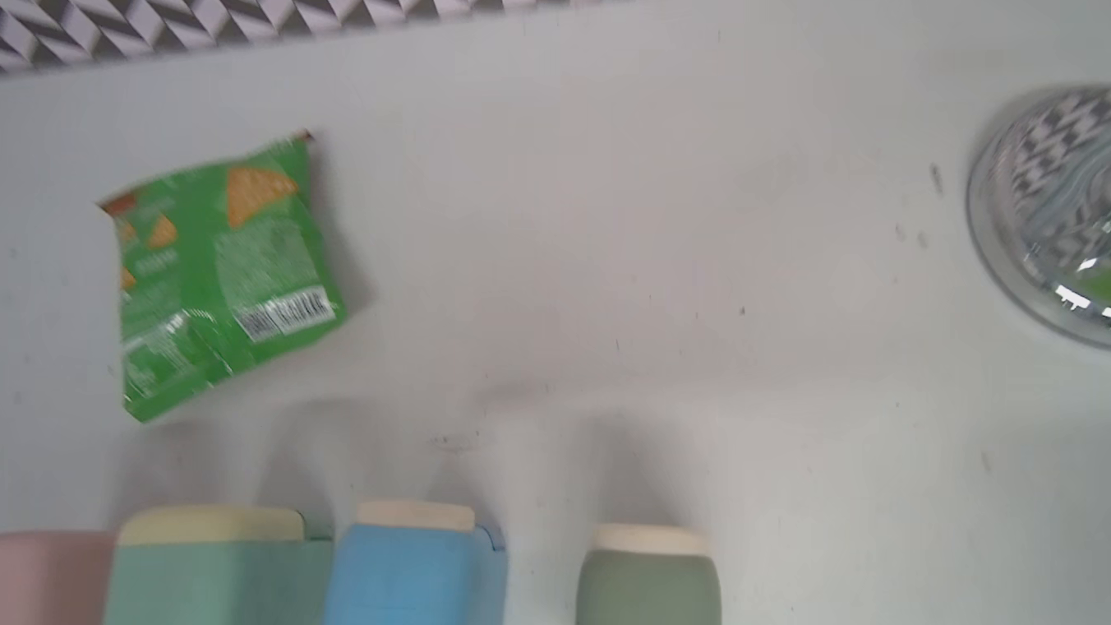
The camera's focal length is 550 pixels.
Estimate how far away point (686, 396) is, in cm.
30.4
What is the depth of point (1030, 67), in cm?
36.0
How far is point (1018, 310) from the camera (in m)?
0.308
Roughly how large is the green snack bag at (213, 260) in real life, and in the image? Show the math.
True span ~ 12.7 cm
Opposite edges: (185, 170), (247, 369)
Apparent span = sqrt((247 - 185)**2 + (369 - 170)**2) = 208 px
